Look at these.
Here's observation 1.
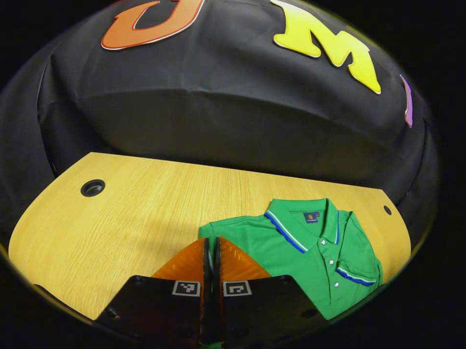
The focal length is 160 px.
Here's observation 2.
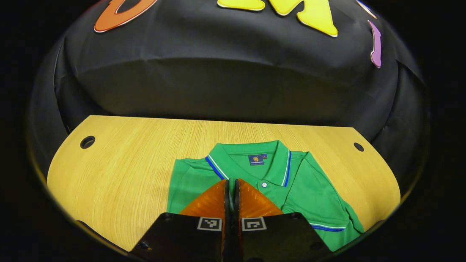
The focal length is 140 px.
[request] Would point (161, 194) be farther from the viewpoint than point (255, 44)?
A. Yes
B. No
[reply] B.
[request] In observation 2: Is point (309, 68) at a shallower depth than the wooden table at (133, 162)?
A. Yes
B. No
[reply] B.
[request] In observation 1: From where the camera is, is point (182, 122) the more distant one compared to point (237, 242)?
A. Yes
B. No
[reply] A.
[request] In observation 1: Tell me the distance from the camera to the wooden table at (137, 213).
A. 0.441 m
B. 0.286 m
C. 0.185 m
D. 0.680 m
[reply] C.
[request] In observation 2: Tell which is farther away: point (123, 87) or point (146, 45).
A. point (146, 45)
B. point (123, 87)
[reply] B.
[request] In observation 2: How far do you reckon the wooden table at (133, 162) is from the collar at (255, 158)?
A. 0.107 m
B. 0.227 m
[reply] B.
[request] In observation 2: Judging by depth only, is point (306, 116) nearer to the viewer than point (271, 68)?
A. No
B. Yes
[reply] A.
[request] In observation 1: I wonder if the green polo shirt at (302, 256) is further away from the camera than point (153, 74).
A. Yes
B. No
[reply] B.
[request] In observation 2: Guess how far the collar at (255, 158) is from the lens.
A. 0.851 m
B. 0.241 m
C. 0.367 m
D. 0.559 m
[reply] B.
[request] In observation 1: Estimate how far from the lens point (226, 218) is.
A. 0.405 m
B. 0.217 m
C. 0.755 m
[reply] B.
